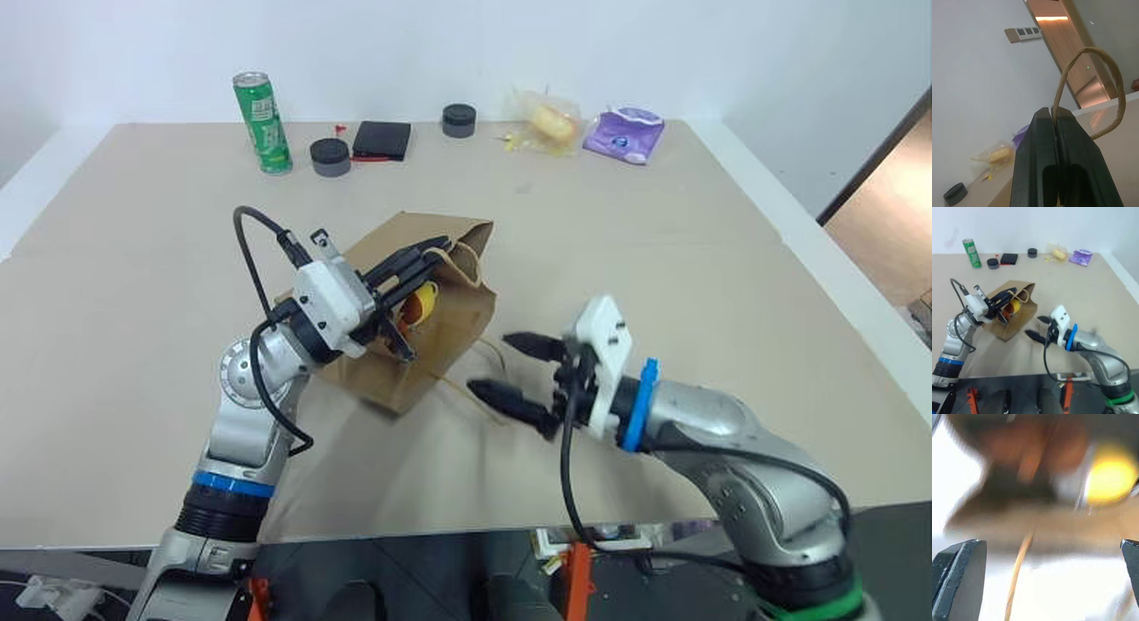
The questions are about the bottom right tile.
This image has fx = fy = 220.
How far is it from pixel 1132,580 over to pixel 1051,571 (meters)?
~0.089m
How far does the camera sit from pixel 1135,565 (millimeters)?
Roughly 90mm from the viewpoint.
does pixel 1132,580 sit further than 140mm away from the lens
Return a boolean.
False
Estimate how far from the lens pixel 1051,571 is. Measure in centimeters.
That's 17.6cm.
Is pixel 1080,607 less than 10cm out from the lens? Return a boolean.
False
